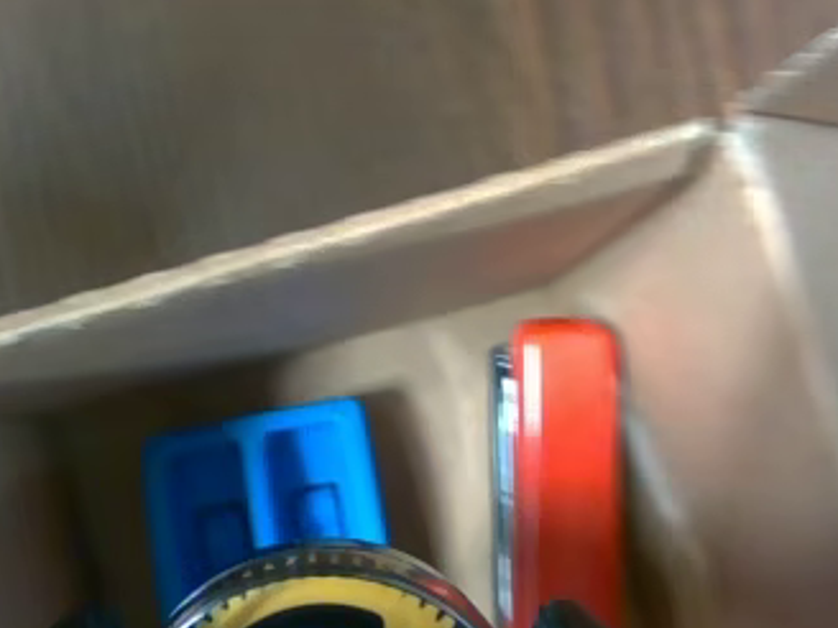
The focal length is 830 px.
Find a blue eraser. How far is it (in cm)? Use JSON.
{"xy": [261, 481], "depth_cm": 18.8}
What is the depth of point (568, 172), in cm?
11.0
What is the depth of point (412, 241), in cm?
11.6
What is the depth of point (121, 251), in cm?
21.6
